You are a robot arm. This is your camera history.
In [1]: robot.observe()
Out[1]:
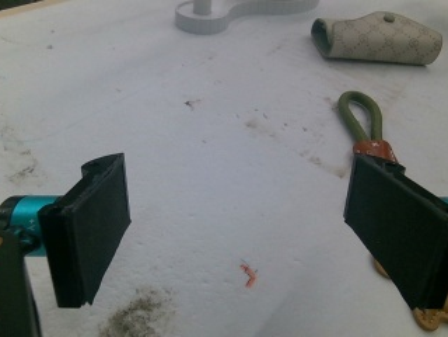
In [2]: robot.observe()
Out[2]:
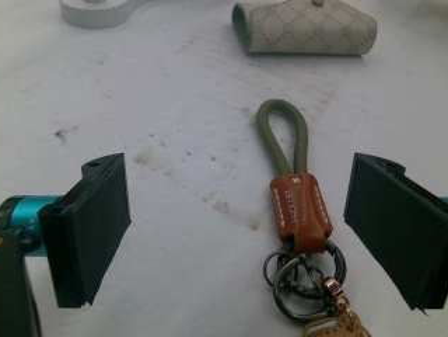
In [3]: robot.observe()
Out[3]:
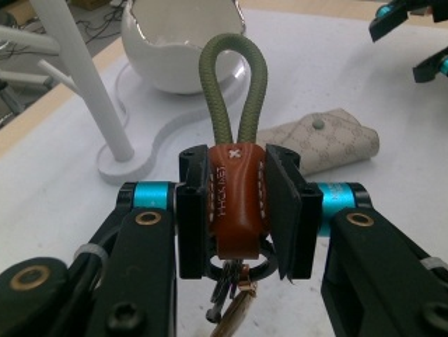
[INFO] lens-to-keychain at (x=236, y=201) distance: 3.8 in
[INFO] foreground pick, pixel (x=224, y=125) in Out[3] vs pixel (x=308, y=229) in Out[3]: pixel (x=308, y=229) in Out[3]
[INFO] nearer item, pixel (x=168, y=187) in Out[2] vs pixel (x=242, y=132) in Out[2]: pixel (x=168, y=187) in Out[2]
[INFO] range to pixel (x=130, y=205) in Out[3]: 3.5 in
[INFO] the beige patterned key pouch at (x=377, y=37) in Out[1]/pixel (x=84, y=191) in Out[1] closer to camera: pixel (x=84, y=191) in Out[1]
